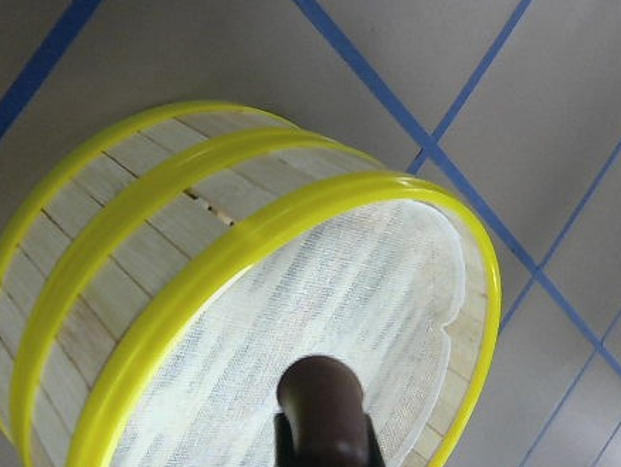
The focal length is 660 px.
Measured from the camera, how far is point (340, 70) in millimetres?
372

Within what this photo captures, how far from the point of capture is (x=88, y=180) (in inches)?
10.62

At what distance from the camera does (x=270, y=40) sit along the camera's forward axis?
33.3cm

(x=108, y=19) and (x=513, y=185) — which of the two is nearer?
(x=108, y=19)

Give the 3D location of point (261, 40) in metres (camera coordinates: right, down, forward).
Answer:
(-0.025, -0.098, 0.330)

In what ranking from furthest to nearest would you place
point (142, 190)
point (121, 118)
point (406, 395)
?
point (406, 395) → point (121, 118) → point (142, 190)

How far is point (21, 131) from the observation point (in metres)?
0.27

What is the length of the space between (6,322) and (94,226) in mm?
62

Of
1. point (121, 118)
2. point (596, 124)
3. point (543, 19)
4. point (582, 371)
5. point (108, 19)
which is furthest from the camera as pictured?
point (582, 371)

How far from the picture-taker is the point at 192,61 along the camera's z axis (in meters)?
0.31

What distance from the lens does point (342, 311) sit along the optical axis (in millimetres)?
316

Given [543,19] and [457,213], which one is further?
[543,19]

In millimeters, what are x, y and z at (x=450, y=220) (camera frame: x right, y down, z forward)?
(61, -6, 294)

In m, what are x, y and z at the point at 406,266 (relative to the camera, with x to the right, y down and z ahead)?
(0.047, 0.016, 0.328)

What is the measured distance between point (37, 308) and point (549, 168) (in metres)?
0.44

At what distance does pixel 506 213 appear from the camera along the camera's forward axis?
0.55 m

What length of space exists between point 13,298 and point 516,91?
37.6 centimetres

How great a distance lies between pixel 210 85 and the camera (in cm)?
32.1

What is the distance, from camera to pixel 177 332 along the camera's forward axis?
0.679 ft

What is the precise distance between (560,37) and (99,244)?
396 mm

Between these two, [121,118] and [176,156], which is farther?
[121,118]

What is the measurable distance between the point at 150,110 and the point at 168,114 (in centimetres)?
1.1

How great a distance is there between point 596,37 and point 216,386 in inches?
16.59
